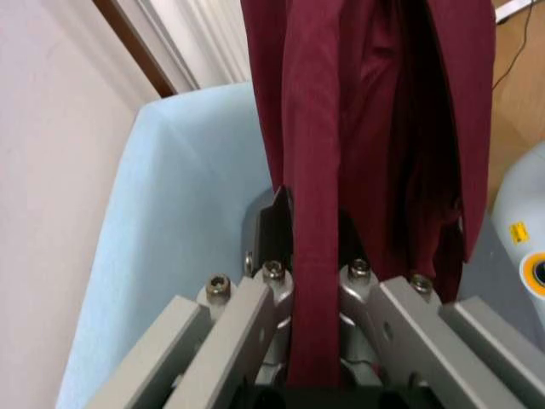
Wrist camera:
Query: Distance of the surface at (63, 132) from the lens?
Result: 23.2in
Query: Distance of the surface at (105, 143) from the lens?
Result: 27.3in
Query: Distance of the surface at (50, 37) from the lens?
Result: 24.7in
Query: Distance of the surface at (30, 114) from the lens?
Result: 20.9in
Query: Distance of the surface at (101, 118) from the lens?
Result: 27.6in
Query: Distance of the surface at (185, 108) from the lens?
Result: 29.0in
